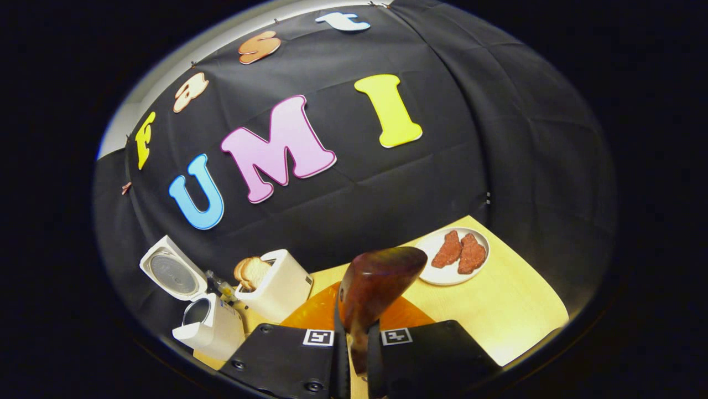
- Depth of pixel 312,197 from the viewer, in inches?
- 23.0 inches
- In this picture, how far from the camera is pixel 404,257, in inches?
- 2.8 inches
- What is the distance between the camera and pixel 442,143, in inches?
- 21.9 inches
- What depth does the camera see pixel 264,110 at, in inches?
- 18.5 inches
